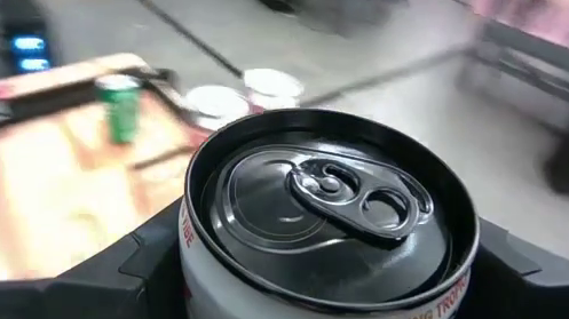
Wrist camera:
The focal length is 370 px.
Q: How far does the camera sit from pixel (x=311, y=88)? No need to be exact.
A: 274 cm
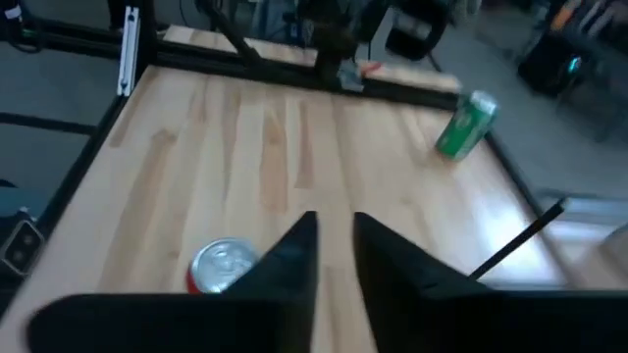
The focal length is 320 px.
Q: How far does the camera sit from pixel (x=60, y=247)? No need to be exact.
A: 35 cm
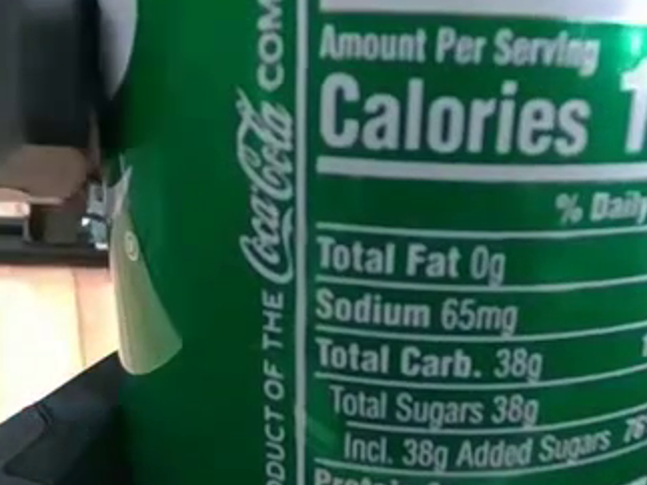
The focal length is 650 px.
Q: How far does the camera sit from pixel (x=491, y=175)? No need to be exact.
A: 5 cm
